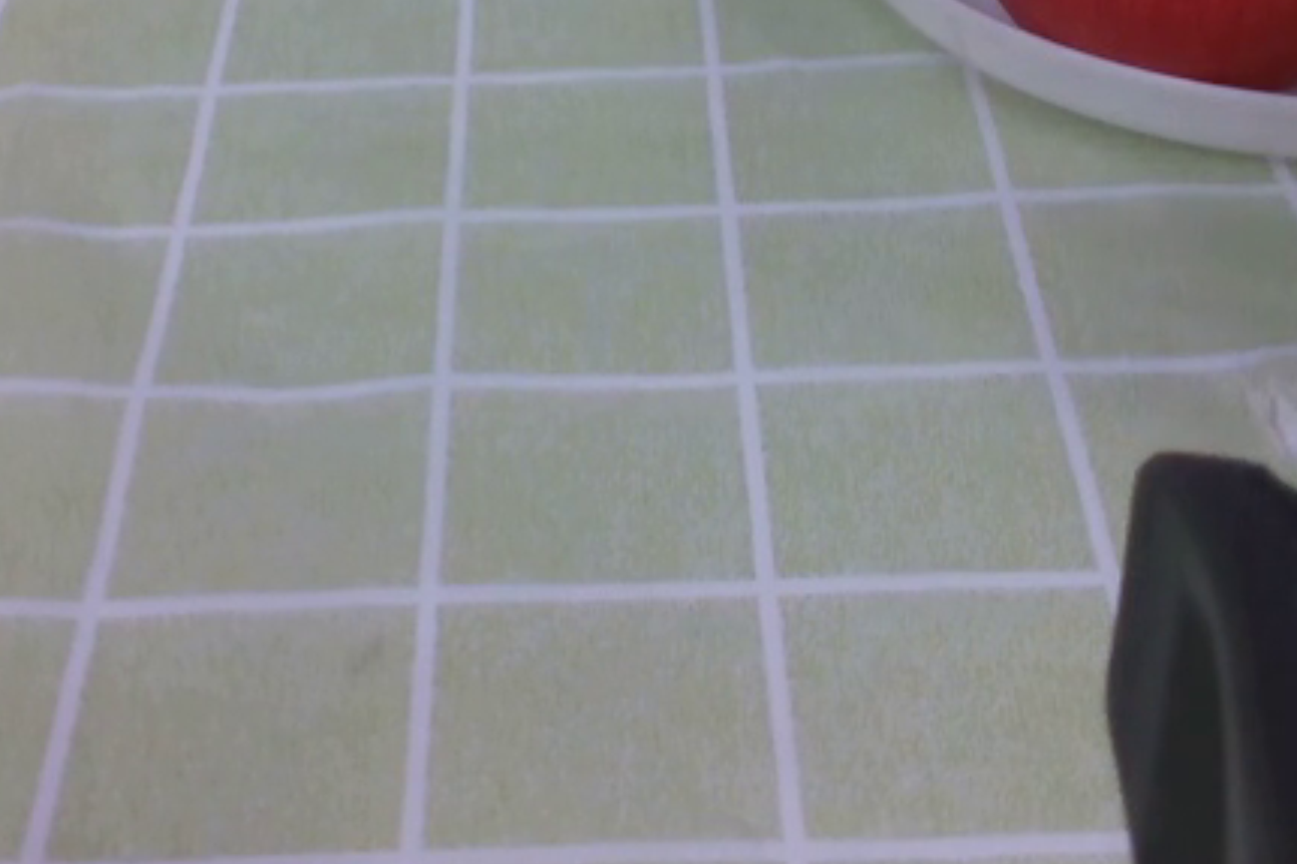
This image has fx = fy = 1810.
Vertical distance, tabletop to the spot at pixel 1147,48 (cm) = 2.6
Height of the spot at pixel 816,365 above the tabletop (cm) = 0.0
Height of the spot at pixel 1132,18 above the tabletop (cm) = 3.1
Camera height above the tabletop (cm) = 21.5
